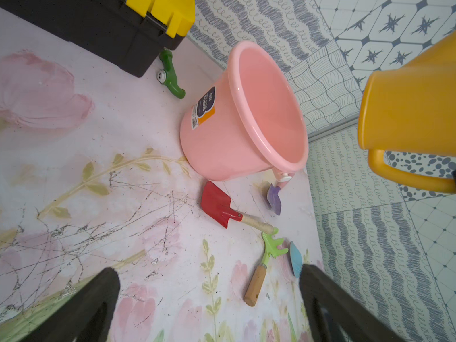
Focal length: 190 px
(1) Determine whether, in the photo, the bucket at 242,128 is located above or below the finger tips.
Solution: In the photo, the bucket at 242,128 is above the finger tips.
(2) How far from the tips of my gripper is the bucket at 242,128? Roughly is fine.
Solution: Around 20 centimeters, I'd say.
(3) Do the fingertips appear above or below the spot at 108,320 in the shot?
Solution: The fingertips appear above the spot at 108,320 in the shot.
